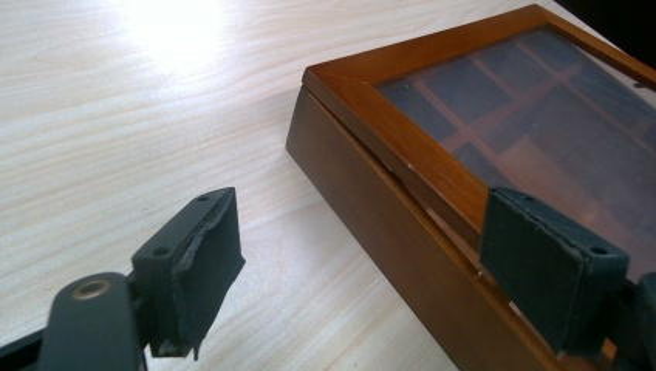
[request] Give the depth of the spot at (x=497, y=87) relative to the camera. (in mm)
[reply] about 215 millimetres
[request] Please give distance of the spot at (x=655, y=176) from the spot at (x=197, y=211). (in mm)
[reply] about 269 millimetres
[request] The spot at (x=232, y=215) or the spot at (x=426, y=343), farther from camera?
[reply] the spot at (x=426, y=343)
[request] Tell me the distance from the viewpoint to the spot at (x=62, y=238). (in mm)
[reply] about 149 millimetres
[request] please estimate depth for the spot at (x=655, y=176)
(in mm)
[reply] about 208 millimetres
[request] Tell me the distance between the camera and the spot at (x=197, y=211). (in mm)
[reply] about 78 millimetres
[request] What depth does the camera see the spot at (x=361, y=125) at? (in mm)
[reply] about 155 millimetres
